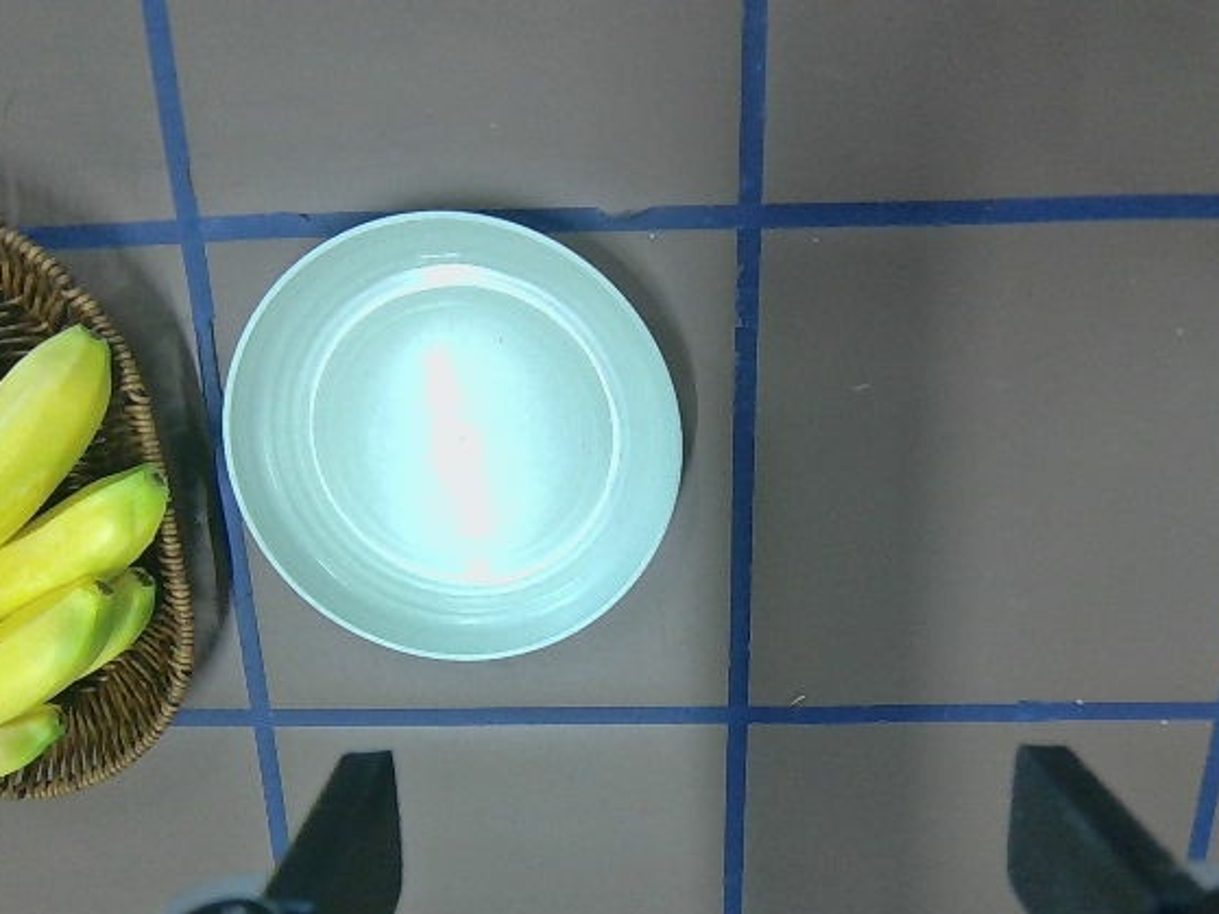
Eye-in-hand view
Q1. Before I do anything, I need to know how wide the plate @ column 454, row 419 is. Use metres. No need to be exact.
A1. 0.19 metres

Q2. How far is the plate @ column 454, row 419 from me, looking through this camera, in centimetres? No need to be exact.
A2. 45 centimetres

